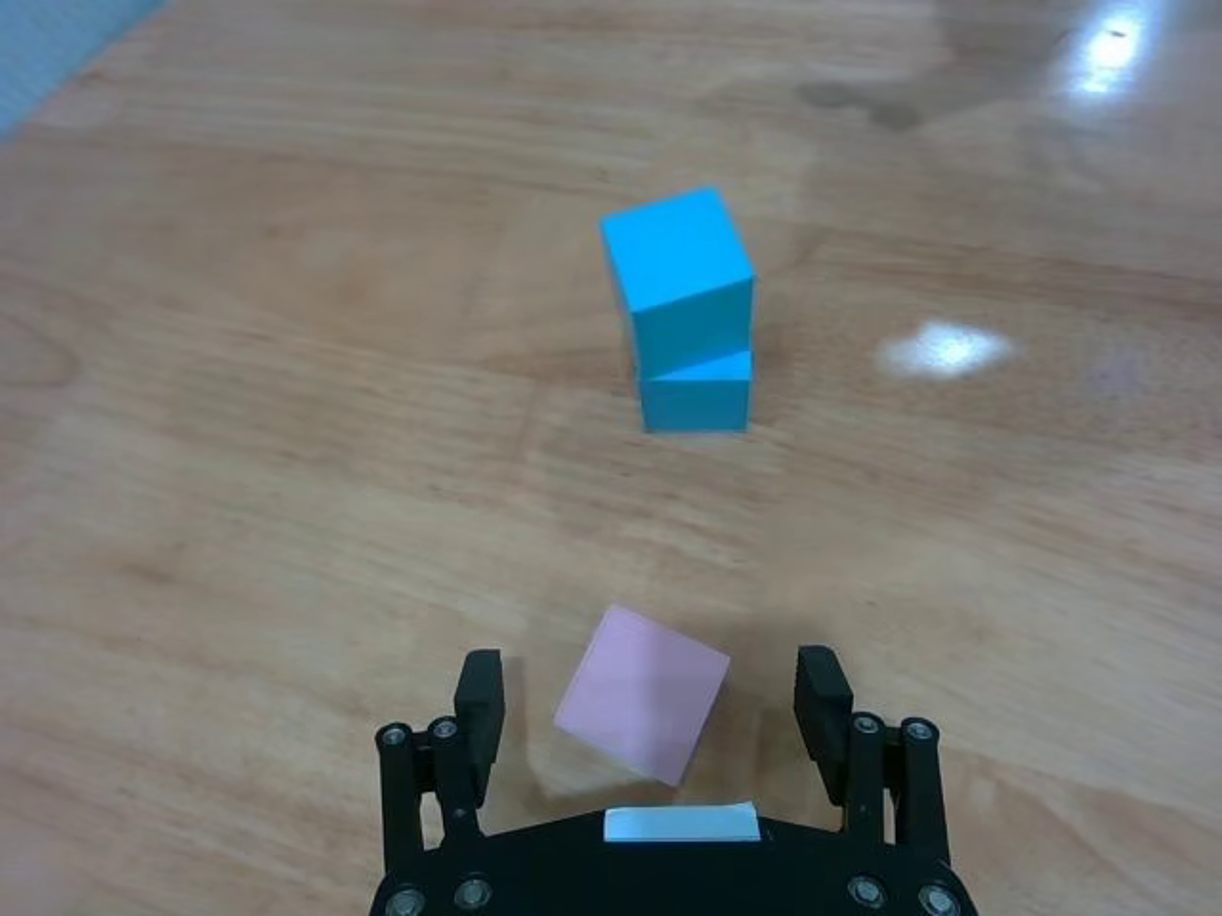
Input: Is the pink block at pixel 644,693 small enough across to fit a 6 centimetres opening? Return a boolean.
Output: true
